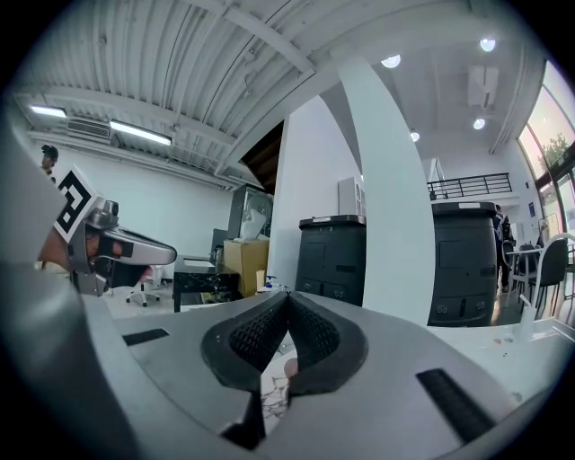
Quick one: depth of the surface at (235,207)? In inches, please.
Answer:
82.3 inches
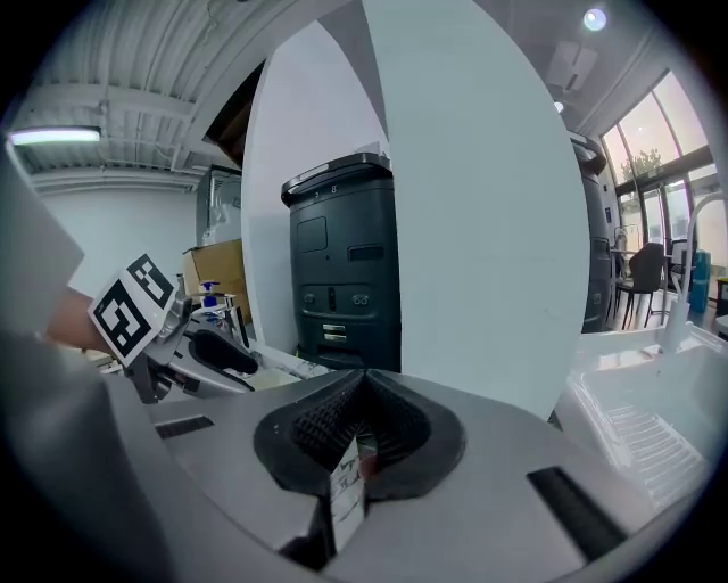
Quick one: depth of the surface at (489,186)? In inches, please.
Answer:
5.3 inches
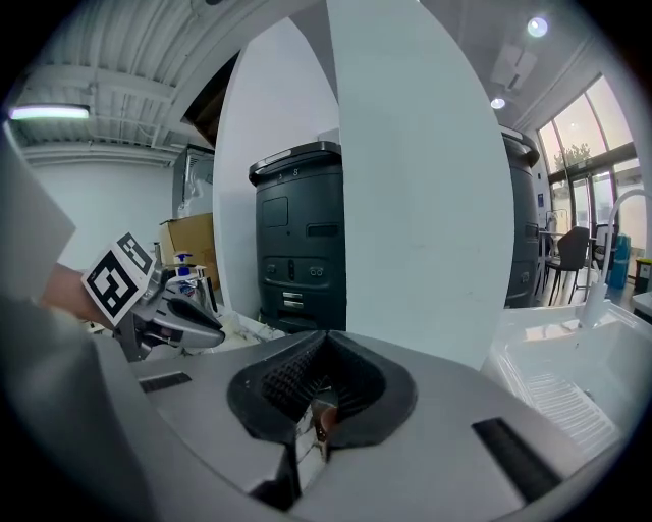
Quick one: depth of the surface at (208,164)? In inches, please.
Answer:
50.1 inches
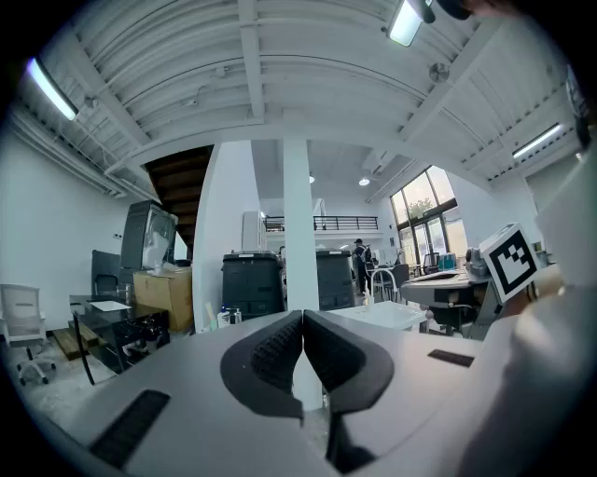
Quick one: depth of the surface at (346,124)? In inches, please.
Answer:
55.6 inches
